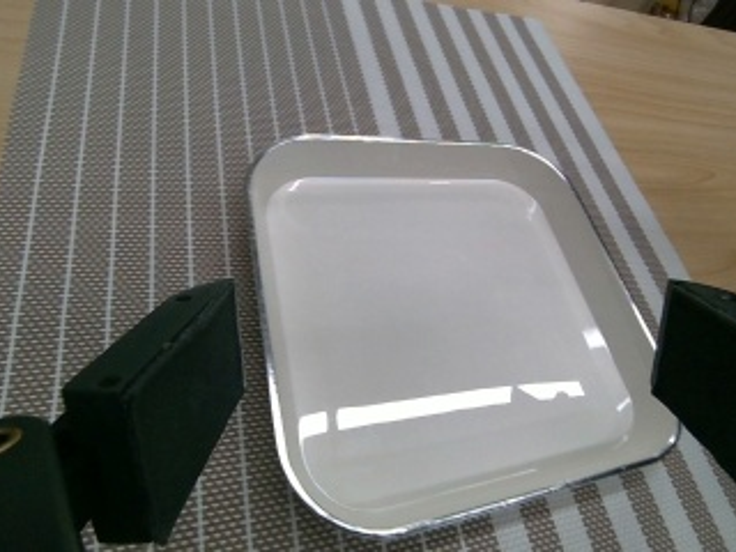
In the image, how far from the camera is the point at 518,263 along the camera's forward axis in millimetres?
222

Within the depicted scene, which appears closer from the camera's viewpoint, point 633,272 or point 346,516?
point 346,516

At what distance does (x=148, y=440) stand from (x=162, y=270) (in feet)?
0.408

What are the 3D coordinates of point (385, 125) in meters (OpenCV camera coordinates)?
(0.009, -0.075, 0.249)

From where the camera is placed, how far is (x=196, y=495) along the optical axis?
146 mm

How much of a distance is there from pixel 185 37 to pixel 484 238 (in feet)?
0.567

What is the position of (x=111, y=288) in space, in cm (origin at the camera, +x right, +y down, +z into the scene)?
(-8.5, 0.4, 17.3)

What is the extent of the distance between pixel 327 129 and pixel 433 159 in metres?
0.052

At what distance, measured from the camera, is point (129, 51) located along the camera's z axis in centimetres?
23.2

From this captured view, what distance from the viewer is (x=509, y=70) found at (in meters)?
0.306

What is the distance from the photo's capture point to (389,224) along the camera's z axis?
0.709 ft

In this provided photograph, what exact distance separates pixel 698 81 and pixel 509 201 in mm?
254

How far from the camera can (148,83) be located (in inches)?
8.85

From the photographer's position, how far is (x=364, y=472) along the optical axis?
0.160 metres

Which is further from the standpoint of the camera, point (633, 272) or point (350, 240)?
point (633, 272)

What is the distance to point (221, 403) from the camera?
0.087 meters

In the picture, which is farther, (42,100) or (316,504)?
(42,100)
